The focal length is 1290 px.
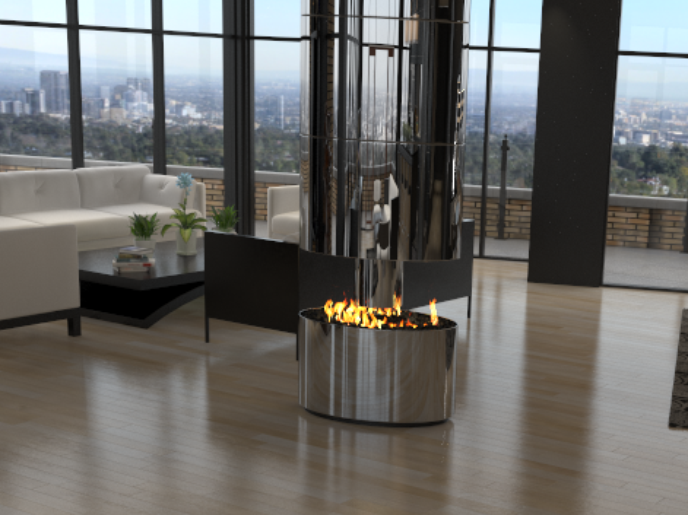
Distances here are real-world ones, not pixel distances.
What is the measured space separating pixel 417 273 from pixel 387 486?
3559 mm

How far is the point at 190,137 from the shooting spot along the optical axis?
42.9ft

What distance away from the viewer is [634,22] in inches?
440

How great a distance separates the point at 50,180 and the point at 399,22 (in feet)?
18.3

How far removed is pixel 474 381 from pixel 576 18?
4515 millimetres

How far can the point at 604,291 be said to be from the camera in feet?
37.0

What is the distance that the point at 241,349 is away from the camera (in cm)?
862

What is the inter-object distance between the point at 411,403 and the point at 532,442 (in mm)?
677

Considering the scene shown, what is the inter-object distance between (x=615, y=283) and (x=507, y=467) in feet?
18.6

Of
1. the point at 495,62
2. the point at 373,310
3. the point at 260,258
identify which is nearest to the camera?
the point at 373,310

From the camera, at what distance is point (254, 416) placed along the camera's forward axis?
698 cm

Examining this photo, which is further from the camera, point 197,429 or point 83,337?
point 83,337

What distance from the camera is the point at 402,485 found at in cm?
586

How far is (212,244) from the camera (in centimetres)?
865

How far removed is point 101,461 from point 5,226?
4531 mm

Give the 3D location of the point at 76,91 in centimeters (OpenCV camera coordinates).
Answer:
(-230, -141, 1189)

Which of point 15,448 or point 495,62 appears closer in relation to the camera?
point 15,448

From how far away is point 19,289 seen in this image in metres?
8.50

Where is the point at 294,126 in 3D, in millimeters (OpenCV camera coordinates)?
(-479, -1300, 13421)

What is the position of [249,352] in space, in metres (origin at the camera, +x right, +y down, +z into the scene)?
(-0.61, 0.63, 8.53)

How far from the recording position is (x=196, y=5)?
42.5 feet

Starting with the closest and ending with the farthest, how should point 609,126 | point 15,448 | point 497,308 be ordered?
1. point 15,448
2. point 497,308
3. point 609,126

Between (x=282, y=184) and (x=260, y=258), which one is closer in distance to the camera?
(x=260, y=258)
